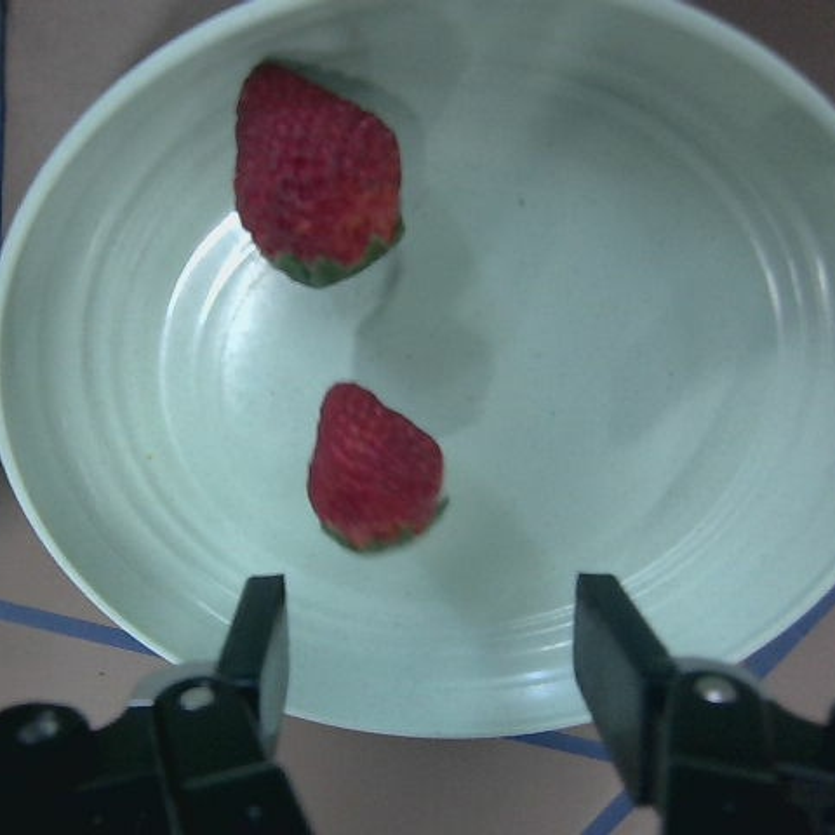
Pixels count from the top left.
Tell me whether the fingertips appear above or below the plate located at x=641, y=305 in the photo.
Below
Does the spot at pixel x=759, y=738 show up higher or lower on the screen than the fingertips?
Lower
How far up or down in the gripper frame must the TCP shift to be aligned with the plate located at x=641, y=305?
5.8 cm up
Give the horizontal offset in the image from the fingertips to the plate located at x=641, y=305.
4.5 cm to the right
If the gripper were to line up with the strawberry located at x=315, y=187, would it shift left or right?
Left
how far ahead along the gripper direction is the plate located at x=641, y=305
About 2.8 cm
